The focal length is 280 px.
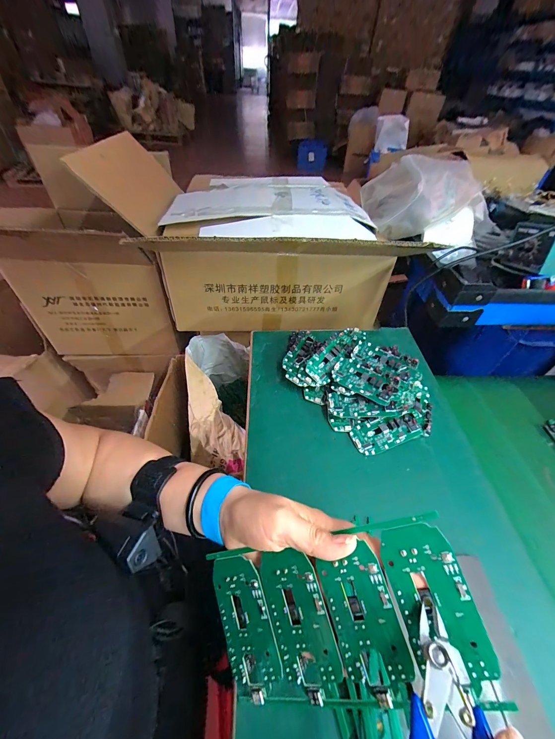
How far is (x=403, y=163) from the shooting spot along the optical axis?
56.6 centimetres

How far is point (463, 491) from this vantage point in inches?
13.48

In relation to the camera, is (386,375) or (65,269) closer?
(386,375)

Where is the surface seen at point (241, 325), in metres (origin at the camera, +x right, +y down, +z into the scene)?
(-0.089, -0.107, 0.696)

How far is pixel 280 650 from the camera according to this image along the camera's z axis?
0.22 metres

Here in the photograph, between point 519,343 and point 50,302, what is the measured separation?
1.09 m

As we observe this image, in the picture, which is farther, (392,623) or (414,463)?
(414,463)

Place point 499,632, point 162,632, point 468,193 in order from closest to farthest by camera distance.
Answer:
1. point 499,632
2. point 162,632
3. point 468,193

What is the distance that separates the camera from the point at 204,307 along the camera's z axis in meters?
0.65

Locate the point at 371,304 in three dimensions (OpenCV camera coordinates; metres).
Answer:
(0.222, -0.154, 0.673)

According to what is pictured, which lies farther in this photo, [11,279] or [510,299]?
[11,279]

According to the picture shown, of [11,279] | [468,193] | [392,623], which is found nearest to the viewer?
[392,623]

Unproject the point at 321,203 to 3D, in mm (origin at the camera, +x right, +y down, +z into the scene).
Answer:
(92, -349, 598)

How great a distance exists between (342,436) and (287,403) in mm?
91

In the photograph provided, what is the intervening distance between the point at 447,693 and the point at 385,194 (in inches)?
31.63

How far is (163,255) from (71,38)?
1673 mm

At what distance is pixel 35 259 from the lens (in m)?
0.60

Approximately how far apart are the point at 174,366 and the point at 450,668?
767mm

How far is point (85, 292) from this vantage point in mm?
673

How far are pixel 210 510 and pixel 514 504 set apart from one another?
1.163 feet

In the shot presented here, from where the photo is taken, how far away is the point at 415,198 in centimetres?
50.6

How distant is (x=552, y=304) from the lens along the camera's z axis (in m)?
0.51

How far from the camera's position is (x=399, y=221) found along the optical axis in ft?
1.80
